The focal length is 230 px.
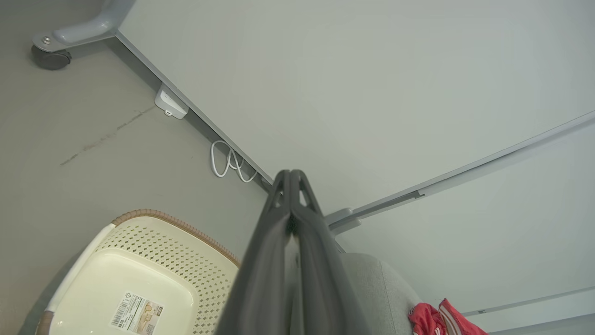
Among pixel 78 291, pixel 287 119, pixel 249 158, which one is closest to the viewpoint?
pixel 78 291

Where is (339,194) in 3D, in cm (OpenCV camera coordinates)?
(15.8, 13.0, 86.0)

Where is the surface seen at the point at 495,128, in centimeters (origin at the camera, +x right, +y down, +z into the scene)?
(57.8, -9.1, 64.7)

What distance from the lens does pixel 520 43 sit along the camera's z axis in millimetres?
514

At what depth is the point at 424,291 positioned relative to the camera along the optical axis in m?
1.208

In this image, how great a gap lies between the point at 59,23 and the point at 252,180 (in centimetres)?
68.6

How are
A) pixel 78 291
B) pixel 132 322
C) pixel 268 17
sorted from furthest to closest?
pixel 268 17 → pixel 132 322 → pixel 78 291

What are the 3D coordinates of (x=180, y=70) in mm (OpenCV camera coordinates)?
(-326, -248, 627)

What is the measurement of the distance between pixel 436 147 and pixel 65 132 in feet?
3.102

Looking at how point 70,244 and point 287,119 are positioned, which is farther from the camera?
point 287,119

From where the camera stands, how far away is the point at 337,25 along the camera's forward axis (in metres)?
0.532

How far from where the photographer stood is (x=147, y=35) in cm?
57.7

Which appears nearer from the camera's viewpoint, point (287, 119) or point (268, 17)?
point (268, 17)

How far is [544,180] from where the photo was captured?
722mm

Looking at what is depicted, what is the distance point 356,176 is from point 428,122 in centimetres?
27.9

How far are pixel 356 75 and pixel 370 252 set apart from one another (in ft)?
2.737

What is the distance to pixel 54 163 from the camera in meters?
0.410

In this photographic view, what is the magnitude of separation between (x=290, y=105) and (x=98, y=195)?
49.7 cm

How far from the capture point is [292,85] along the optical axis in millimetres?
626

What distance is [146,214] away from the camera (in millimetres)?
361

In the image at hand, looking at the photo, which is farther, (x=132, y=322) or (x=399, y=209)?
(x=399, y=209)

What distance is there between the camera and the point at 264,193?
89.2cm

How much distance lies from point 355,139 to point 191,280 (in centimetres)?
57.3
